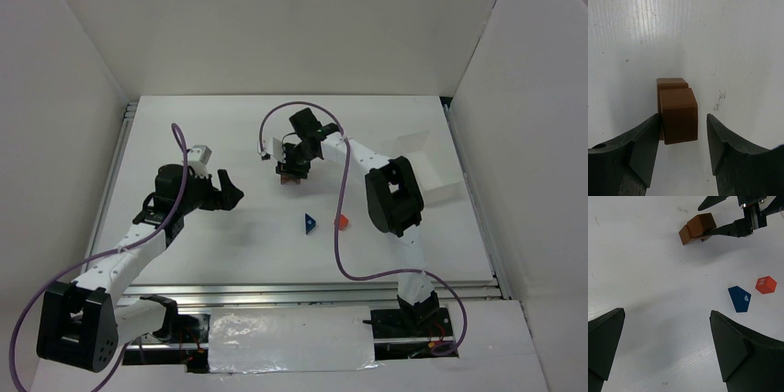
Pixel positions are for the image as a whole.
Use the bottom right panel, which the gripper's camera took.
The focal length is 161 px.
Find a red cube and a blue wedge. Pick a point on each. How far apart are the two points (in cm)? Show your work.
Red cube: pixel (766, 284), depth ≈ 36.0 cm
Blue wedge: pixel (740, 299), depth ≈ 33.1 cm
Gap in the image plane ≈ 7.9 cm
Depth gap = 36.0 - 33.1 = 2.9 cm
Straight-line distance = √(gap in the image plane² + depth gap²) = √(7.9² + 2.9²) = 8.4 cm
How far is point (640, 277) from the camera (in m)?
0.28
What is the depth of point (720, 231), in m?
0.26
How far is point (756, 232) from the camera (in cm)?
41.9
